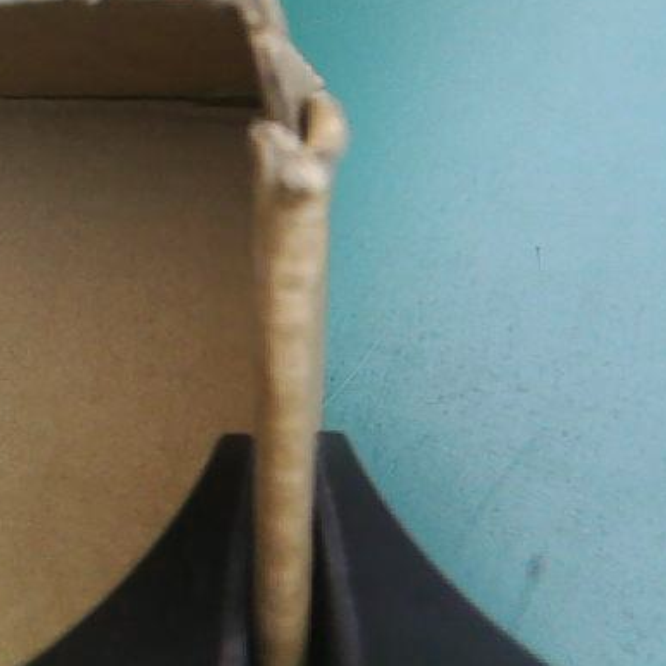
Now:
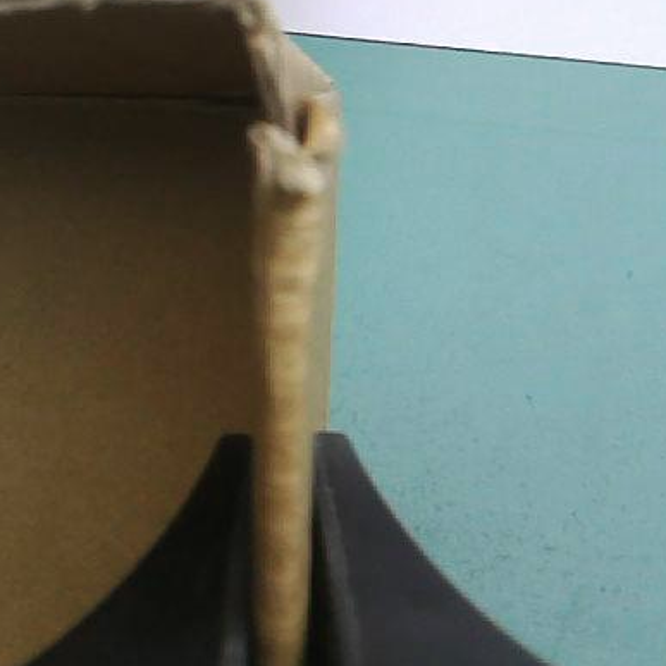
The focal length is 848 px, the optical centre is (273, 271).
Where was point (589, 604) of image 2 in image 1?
[543, 446]
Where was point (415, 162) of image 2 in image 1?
[471, 5]
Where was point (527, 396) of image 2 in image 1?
[530, 248]
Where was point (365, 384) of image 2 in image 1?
[373, 219]
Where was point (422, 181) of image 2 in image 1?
[474, 26]
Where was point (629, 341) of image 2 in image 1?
[652, 206]
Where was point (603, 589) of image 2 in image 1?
[561, 435]
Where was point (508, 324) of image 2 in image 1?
[528, 176]
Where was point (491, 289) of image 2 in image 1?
[519, 141]
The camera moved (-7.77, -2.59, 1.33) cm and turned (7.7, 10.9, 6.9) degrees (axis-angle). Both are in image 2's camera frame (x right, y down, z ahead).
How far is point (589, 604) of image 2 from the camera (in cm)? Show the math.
Match in image 1: (543, 446)
Lens distortion: small
Corrected for the turn = (543, 446) rotated by (-7.7, -10.9, -6.9) degrees = (405, 534)
Shift in x = 405 − 589 = -184 px
Pixels from centre = 405 − 273 = 132 px
Depth = (focal length × move right − pixels from centre × move ahead) ÷ shift = (848 × (-7.77) − 132 × 1.33) ÷ (-184) = (-6588.96 − 175.56) ÷ (-184) = -6764.52 ÷ (-184) = 36.8 cm
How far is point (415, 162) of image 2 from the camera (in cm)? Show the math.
Match in image 1: (471, 5)
Lens distortion: small
Corrected for the turn = (471, 5) rotated by (-7.7, -10.9, -6.9) degrees = (278, 119)
Shift in x = 278 − 415 = -137 px
Pixels from centre = 278 − 273 = 5 px
Depth = (focal length × move right − pixels from centre × move ahead) ÷ shift = (848 × (-7.77) − 5 × 1.33) ÷ (-137) = (-6588.96 − 6.65) ÷ (-137) = -6595.61 ÷ (-137) = 48.1 cm
